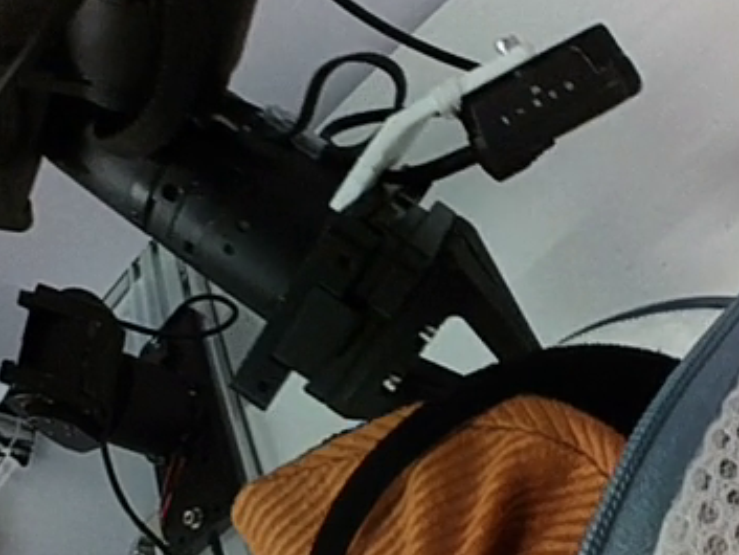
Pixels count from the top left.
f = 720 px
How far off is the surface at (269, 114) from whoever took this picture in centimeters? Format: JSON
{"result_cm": 23.6}

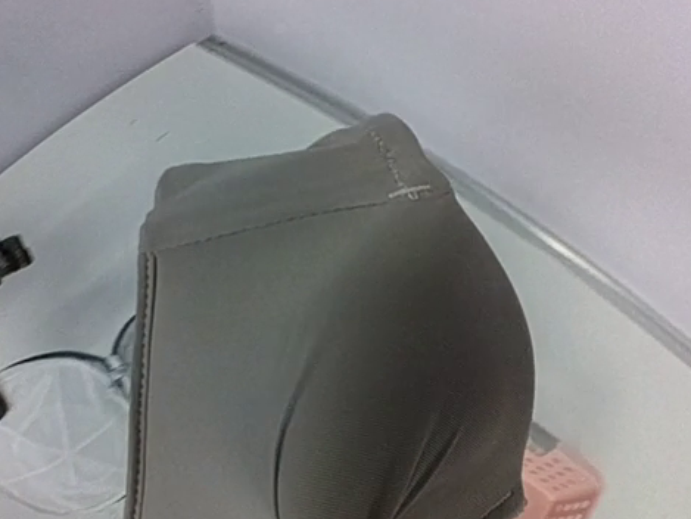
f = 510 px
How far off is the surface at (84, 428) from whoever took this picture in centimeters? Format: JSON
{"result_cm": 34.3}

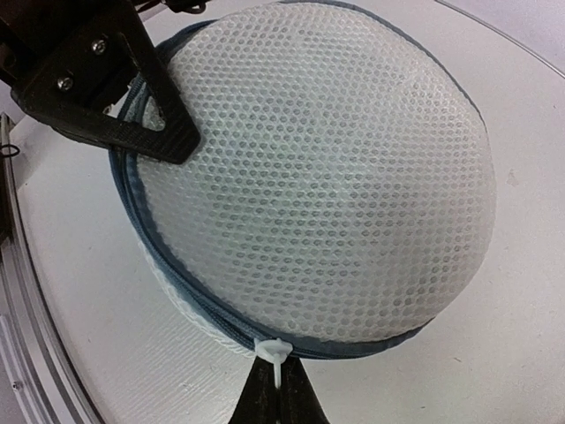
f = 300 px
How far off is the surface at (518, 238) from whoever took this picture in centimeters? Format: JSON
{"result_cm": 20.9}

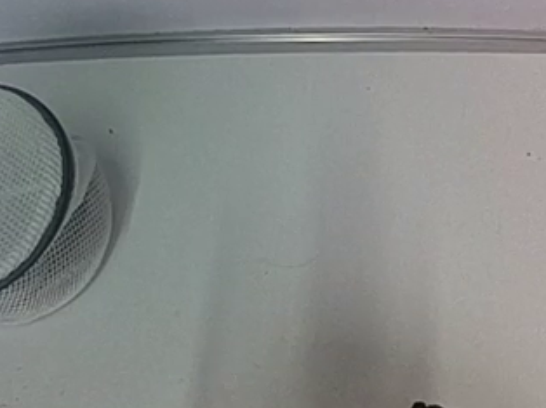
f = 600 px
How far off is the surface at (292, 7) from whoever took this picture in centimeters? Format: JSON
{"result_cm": 59.0}

